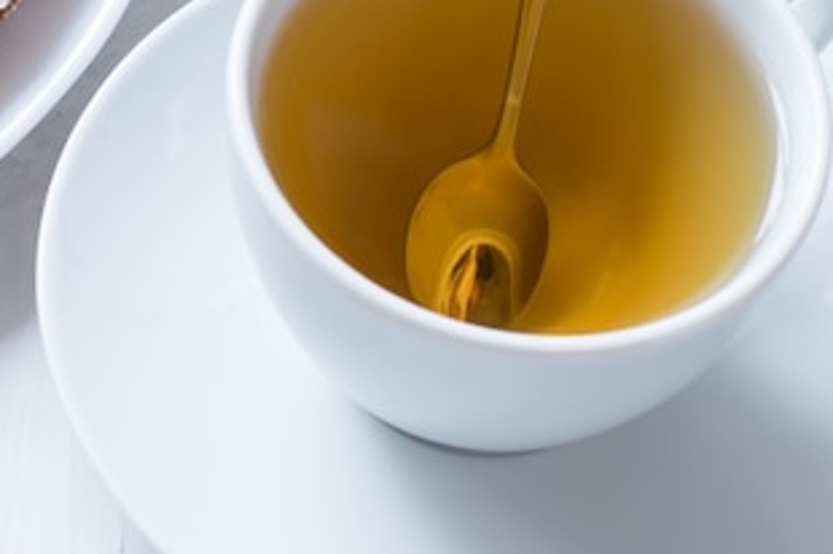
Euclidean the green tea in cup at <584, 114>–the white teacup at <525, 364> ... 0.07 meters
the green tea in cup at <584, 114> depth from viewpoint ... 0.50 meters
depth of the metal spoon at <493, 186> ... 0.49 meters
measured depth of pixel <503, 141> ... 0.49 meters
